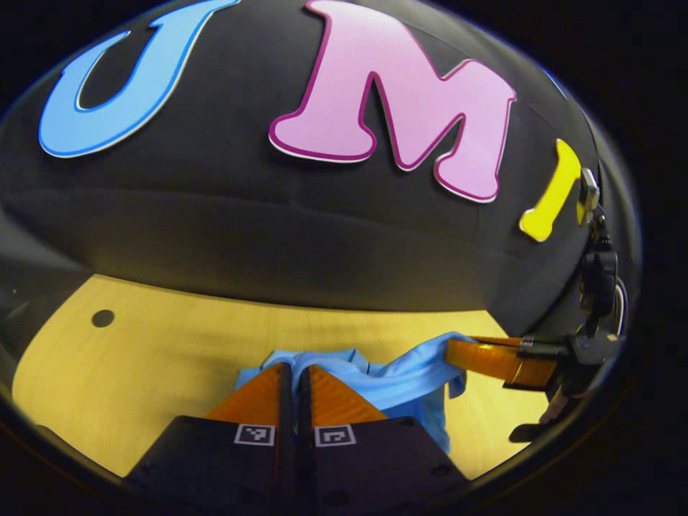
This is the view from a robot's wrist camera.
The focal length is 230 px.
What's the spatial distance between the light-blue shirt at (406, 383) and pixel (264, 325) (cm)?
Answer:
27.9 centimeters.
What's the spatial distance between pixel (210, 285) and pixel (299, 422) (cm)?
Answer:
35.4 centimeters.
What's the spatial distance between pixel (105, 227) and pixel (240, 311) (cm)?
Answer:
30.4 centimeters.
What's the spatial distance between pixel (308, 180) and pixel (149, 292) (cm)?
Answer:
39.8 centimeters.
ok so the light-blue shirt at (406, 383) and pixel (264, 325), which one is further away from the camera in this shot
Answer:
Pixel (264, 325).
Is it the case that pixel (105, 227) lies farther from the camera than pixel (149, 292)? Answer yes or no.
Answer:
No.
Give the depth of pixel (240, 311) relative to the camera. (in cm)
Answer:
37.8 centimeters.
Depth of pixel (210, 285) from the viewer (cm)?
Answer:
34.8 centimeters.
